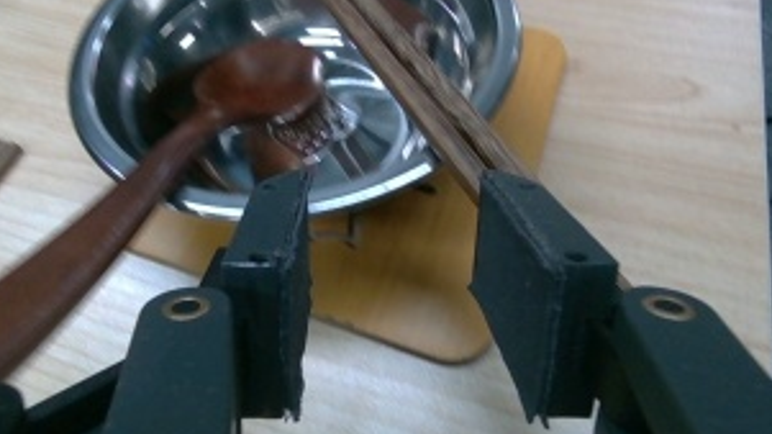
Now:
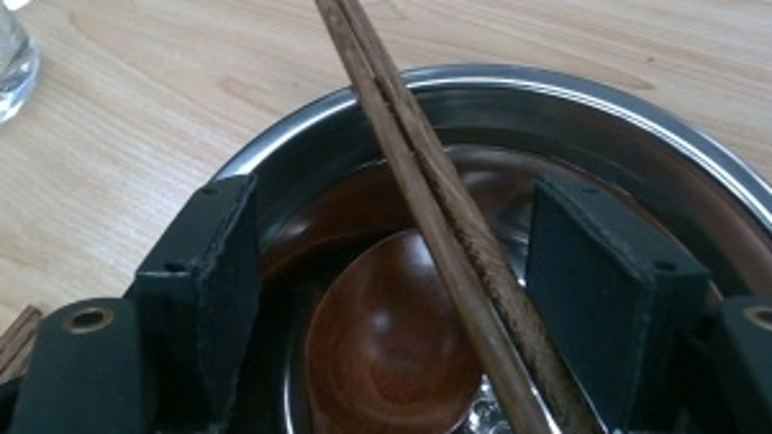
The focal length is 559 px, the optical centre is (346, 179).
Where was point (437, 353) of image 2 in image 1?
[287, 83]
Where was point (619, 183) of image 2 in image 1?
out of view
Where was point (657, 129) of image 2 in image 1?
out of view
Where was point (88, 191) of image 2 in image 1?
[27, 65]
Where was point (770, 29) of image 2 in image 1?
out of view
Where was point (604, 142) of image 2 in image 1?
out of view
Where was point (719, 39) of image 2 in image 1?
out of view
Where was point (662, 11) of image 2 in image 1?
out of view
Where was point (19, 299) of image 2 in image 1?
out of view
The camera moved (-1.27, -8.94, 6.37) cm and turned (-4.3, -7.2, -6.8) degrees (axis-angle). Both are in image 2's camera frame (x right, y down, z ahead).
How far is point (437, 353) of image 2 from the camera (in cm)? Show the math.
Same point in image 1: (287, 83)
Lens distortion: small
With the camera's turn undone = (287, 83) rotated by (4.3, 7.2, 6.8) degrees = (371, 37)
Shift in y = 37 - 353 = -316 px
Pixels from centre = 37 - 179 = -142 px
Depth = (focal length × move down - pixels from centre × move ahead) / shift = (559 × (-8.94) - (-142) × 6.37) / (-316) = (-4997.46 - (-904.54)) / (-316) = -4092.92 / (-316) = 13.0 cm
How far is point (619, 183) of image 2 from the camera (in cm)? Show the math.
Same point in image 1: out of view, so can't triangulate
Depth by eye ≈ 12.8 cm
